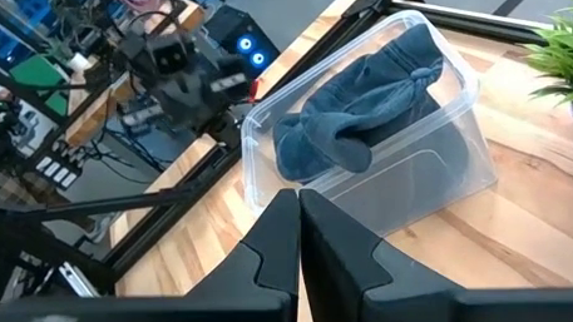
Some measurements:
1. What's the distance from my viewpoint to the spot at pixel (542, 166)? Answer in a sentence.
The photo places the spot at pixel (542, 166) at a depth of 42.9 centimeters.
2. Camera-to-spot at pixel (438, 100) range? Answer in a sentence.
Along the camera's viewing axis, the spot at pixel (438, 100) is 37.4 centimeters out.
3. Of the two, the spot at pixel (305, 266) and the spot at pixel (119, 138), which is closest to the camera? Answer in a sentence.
The nearer to the camera, of the spot at pixel (305, 266) and the spot at pixel (119, 138), is the spot at pixel (305, 266).
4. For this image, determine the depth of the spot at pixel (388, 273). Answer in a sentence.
From where the picture was taken, the spot at pixel (388, 273) is about 6.5 centimeters away.
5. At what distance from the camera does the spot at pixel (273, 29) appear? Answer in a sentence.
Seen from the camera, the spot at pixel (273, 29) lies at a depth of 312.1 centimeters.
